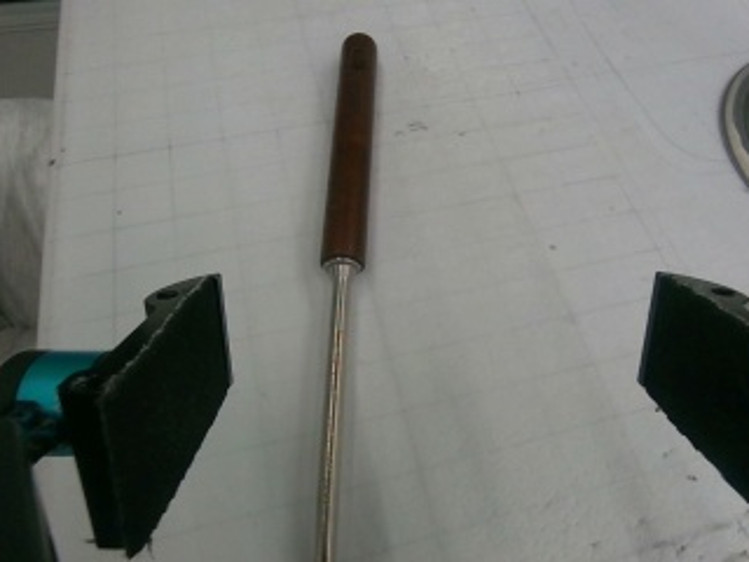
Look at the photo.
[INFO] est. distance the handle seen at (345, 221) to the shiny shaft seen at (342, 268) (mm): 18
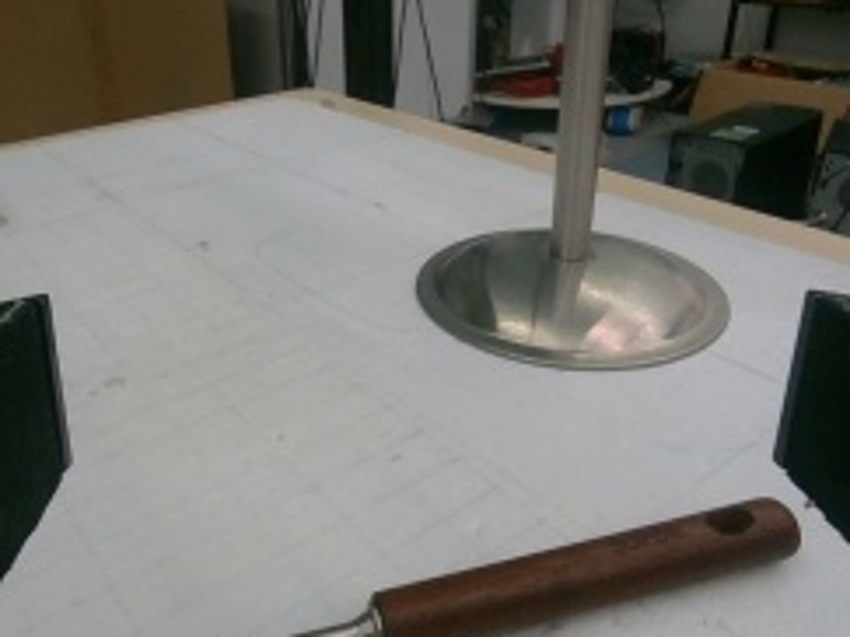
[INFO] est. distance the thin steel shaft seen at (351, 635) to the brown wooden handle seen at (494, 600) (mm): 37
